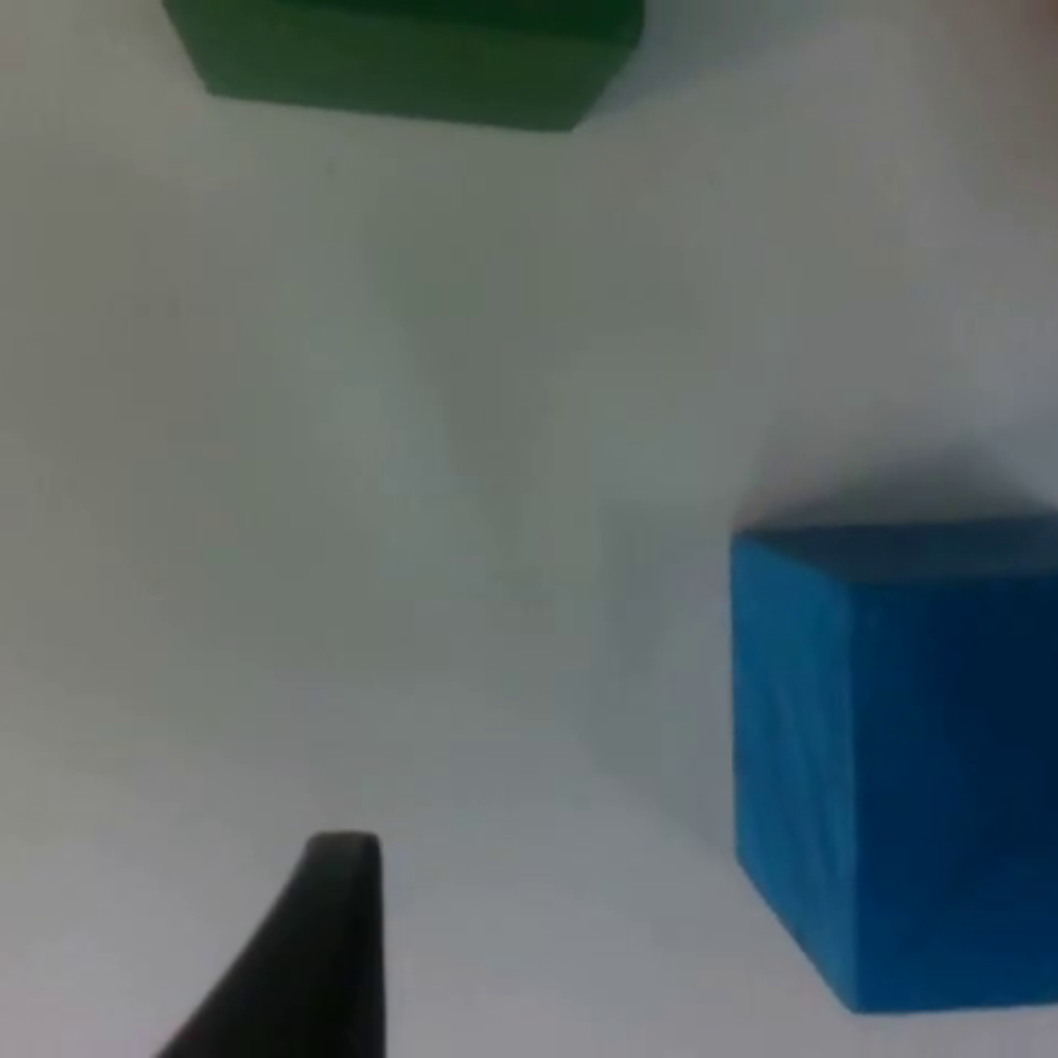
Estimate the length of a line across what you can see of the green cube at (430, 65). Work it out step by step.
Real size ~ 5.4 cm
Endpoints: (195, 65), (622, 65)
Size in pixels = 622 - 195 = 427 px
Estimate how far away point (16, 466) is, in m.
0.19
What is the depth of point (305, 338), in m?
0.19
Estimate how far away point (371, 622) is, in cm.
19.7
